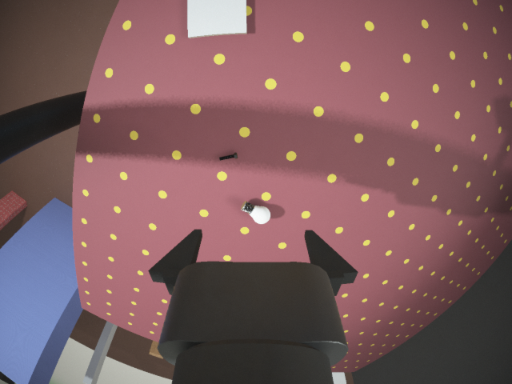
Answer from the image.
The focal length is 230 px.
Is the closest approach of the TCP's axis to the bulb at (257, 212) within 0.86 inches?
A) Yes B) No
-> B)
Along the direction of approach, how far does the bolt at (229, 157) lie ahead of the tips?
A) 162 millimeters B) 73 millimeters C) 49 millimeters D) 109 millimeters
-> D)
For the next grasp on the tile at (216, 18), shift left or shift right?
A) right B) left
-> B)
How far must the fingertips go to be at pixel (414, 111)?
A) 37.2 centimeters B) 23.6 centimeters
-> B)
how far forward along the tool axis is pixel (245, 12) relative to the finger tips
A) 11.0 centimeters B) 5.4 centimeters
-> A)
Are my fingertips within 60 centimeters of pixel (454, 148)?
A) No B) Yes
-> B)
